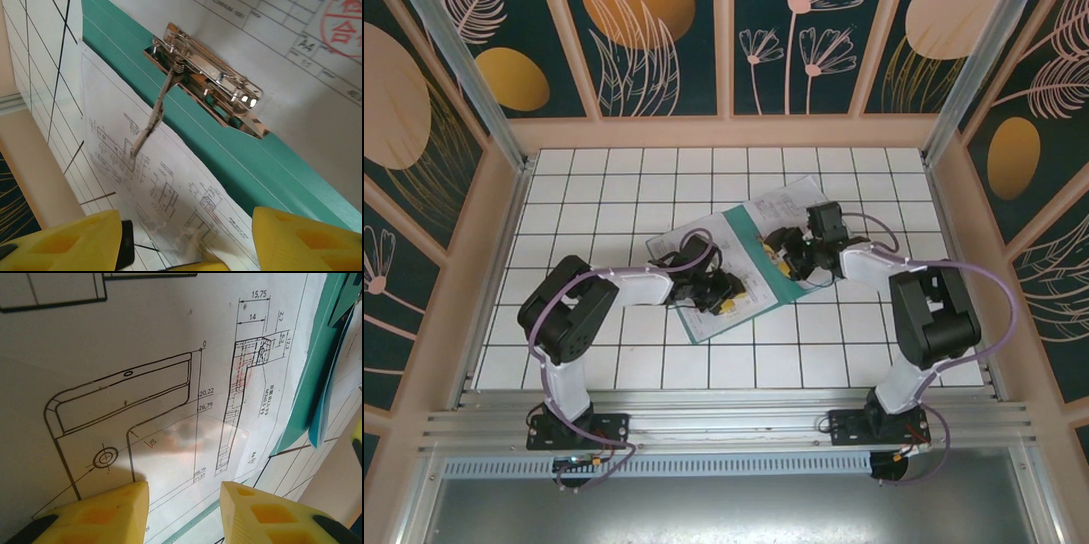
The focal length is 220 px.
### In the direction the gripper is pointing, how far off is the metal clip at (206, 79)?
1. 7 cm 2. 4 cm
1.

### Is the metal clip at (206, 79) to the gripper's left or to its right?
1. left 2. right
2.

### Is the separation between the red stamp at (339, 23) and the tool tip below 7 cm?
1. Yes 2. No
2.

